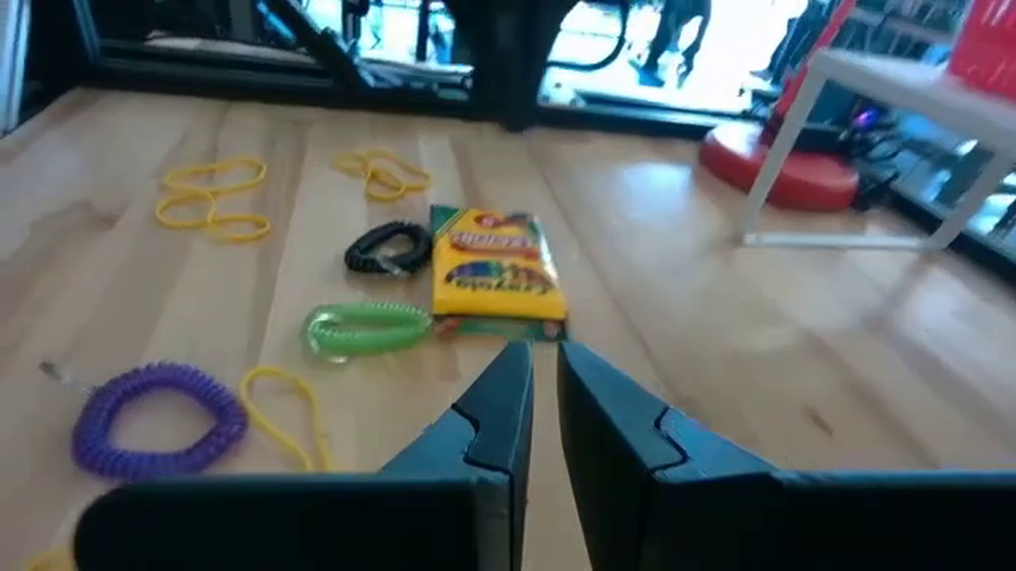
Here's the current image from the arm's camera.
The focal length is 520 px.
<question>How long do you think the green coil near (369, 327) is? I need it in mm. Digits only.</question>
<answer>58</answer>
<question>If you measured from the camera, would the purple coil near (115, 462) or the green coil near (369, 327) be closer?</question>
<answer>purple coil</answer>
